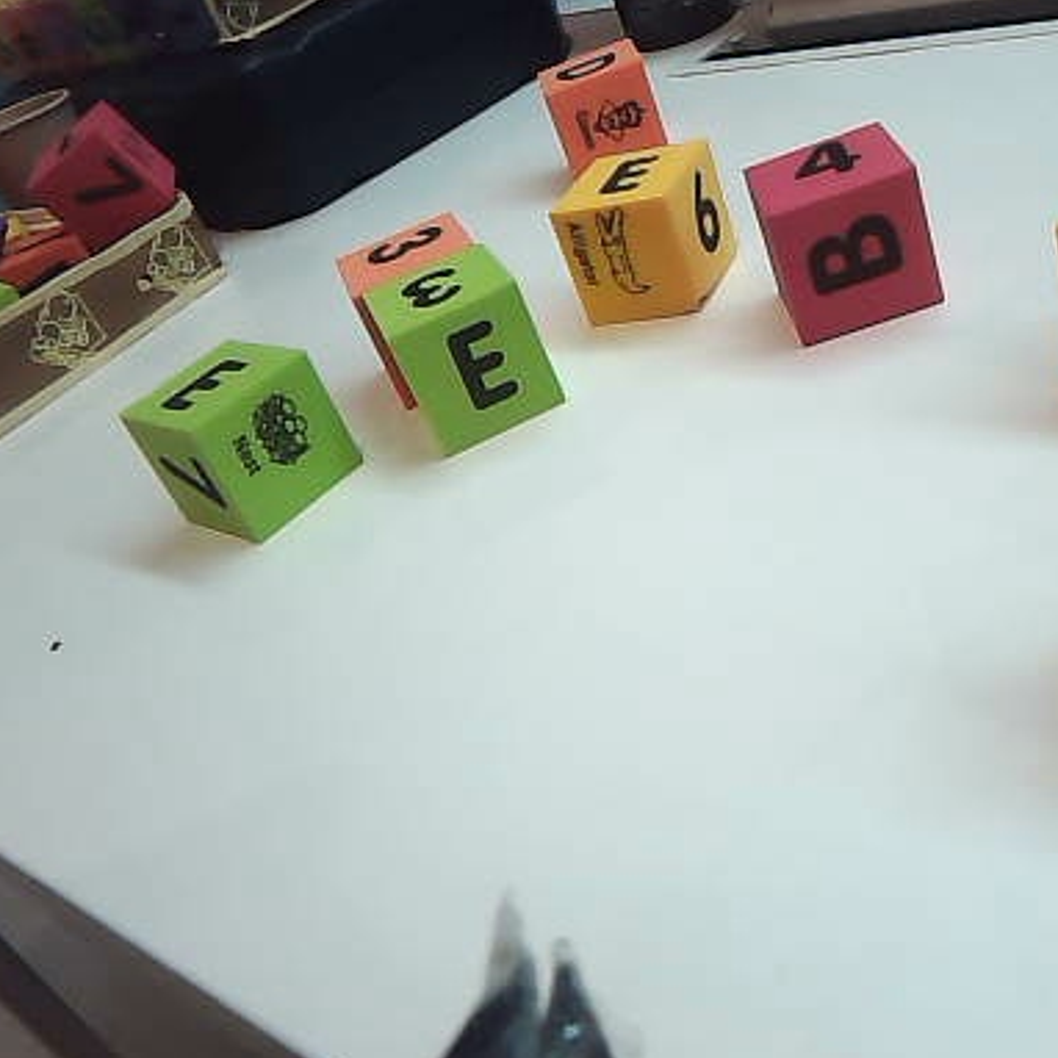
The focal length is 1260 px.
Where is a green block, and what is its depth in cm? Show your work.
Pixel: (242, 436)
Edge pixels: (170, 489), (322, 388)
Apparent size = √((322 − 170)² + (489 − 388)²) = 182 px
Real size ≈ 6.7 cm
Distance from the camera = focal length × real size ÷ apparent size = 1260 × 6.7 ÷ 182 = 46.4 cm
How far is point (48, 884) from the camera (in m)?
0.331
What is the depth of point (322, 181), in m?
0.755
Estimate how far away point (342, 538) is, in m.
0.431
